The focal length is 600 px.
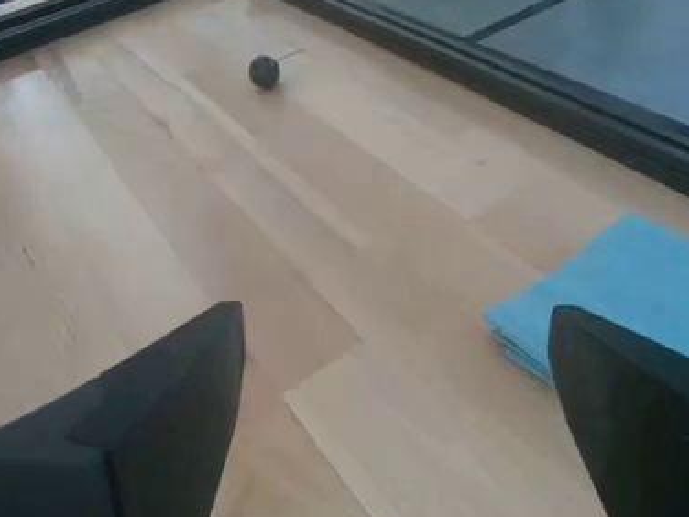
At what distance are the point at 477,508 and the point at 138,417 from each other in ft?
0.584

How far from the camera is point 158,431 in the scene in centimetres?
7.4

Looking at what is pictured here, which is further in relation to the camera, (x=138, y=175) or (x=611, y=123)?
(x=138, y=175)

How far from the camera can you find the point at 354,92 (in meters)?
0.451

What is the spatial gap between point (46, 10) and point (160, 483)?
70.7cm

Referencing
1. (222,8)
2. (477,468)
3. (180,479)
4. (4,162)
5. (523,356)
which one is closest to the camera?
(180,479)

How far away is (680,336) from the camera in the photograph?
0.248 meters

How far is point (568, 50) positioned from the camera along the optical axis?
221.4 centimetres

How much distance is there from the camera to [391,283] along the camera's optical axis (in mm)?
303

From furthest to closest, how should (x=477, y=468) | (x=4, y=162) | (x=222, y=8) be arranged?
1. (x=222, y=8)
2. (x=4, y=162)
3. (x=477, y=468)

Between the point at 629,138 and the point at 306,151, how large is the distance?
0.649 ft

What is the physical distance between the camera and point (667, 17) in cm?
229.7

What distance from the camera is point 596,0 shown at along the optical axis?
8.128 ft

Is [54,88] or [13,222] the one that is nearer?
[13,222]

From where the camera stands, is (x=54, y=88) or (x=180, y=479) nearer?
(x=180, y=479)

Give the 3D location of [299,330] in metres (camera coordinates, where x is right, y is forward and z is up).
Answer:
(-0.022, 0.288, -0.035)

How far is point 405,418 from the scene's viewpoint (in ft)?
0.808

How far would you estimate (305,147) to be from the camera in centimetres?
40.4

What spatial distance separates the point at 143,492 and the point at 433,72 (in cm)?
43.4

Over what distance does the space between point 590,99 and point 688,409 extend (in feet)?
1.117

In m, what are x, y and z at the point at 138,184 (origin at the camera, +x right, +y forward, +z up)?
(-0.138, 0.396, 0.050)

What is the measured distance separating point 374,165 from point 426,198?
0.156ft

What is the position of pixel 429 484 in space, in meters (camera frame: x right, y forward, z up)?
(0.032, 0.225, -0.085)
